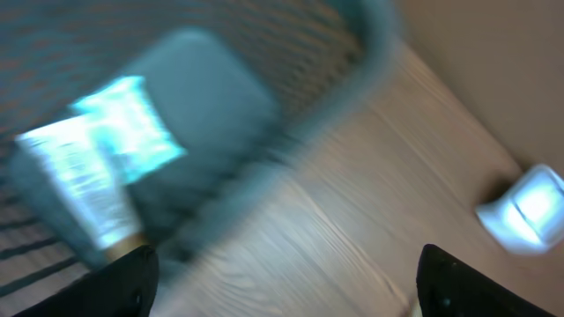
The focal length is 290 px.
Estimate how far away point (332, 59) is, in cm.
53.7
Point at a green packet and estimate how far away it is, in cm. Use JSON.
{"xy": [129, 131], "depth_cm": 41.3}
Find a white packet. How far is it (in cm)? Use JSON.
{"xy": [59, 143], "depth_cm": 37.1}
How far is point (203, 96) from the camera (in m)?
0.448
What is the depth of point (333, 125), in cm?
52.4
